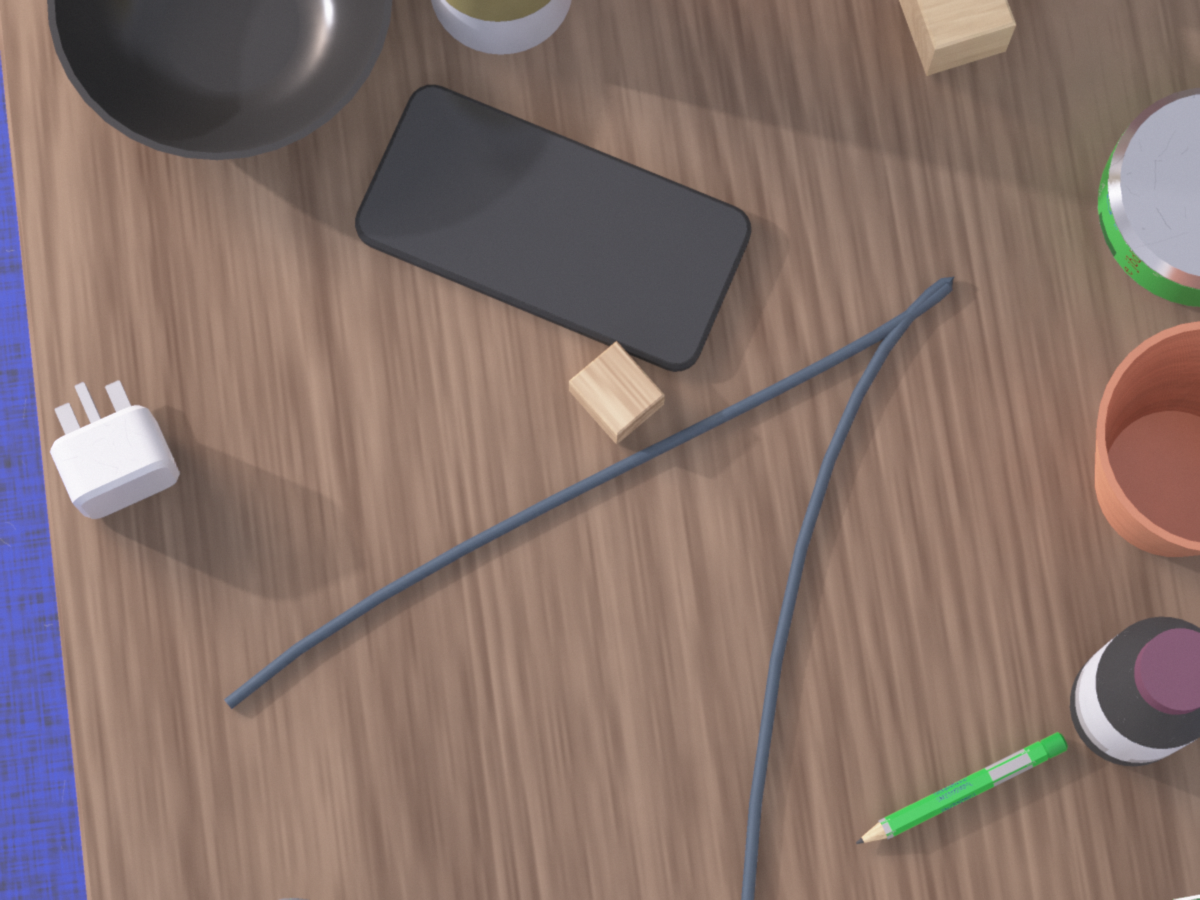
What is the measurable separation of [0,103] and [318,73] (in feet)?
2.986

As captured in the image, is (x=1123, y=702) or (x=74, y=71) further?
(x=74, y=71)

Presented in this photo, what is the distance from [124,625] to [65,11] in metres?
0.249

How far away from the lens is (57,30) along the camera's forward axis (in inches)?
48.32

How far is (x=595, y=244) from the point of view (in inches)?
49.01

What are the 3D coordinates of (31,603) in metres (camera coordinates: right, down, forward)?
(-0.380, 0.103, 2.043)

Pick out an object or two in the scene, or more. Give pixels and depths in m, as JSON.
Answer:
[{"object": "plug", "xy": [112, 455], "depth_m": 1.192}, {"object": "bottle", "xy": [1140, 693], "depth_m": 1.120}]

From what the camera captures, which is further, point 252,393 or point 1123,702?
point 252,393

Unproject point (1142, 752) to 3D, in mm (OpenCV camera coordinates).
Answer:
(206, 115, 1163)

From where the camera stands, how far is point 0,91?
2116mm

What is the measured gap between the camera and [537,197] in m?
1.249

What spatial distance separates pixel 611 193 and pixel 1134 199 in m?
0.211

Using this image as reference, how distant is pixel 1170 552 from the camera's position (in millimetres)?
1190

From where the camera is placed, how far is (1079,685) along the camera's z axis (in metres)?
1.193

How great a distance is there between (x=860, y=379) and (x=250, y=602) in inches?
10.29

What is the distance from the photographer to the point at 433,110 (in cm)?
125.6

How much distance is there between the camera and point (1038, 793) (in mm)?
1208
